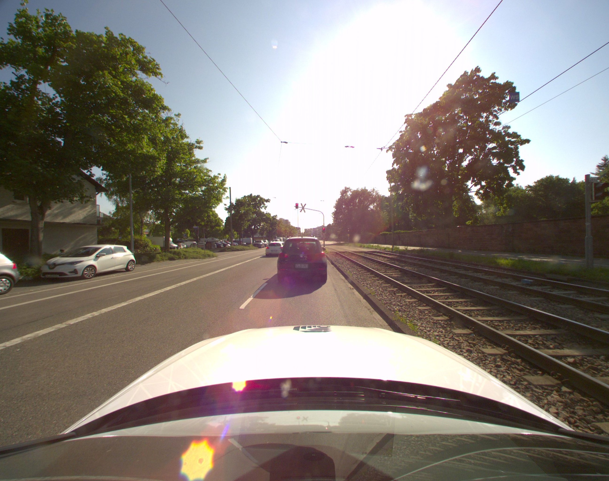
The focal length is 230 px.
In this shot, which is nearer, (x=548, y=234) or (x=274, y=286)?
(x=274, y=286)

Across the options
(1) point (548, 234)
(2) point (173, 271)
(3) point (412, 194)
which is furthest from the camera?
(3) point (412, 194)

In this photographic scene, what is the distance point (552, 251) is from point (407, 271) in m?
10.3

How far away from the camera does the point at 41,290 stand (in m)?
8.47

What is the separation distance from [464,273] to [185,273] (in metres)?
12.0

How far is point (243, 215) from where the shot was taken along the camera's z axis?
140ft

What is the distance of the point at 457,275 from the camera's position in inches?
355

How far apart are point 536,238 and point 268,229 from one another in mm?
55740

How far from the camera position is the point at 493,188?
21.4 m

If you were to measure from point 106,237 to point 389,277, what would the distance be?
107 feet

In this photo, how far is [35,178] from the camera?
10.1 meters

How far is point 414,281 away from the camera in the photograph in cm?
820

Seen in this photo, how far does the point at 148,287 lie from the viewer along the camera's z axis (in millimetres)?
7782

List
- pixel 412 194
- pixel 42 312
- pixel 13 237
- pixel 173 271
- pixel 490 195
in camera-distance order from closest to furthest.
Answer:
pixel 42 312
pixel 173 271
pixel 13 237
pixel 490 195
pixel 412 194

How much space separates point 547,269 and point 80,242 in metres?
30.3

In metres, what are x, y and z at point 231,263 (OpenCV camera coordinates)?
(-5.26, 1.63, 15.43)

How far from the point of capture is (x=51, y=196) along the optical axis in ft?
36.6

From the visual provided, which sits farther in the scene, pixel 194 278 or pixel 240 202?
pixel 240 202

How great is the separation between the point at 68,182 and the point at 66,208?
37.2 ft

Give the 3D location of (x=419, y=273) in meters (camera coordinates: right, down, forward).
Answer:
(4.34, 1.34, 8.96)

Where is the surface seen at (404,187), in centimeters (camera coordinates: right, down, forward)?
(1000, -530, 2383)

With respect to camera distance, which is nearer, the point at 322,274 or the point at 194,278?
the point at 322,274

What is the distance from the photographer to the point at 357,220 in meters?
68.2
